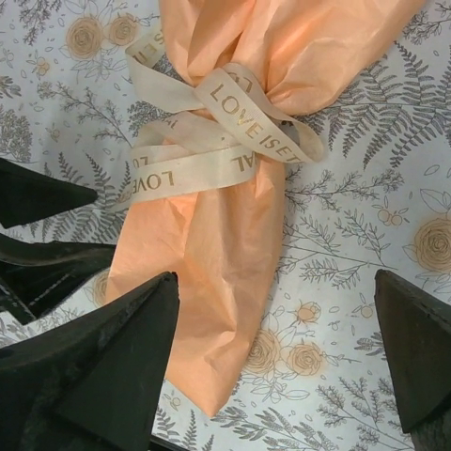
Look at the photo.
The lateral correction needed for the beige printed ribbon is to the left.
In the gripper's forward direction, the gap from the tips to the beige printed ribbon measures 0.127m.
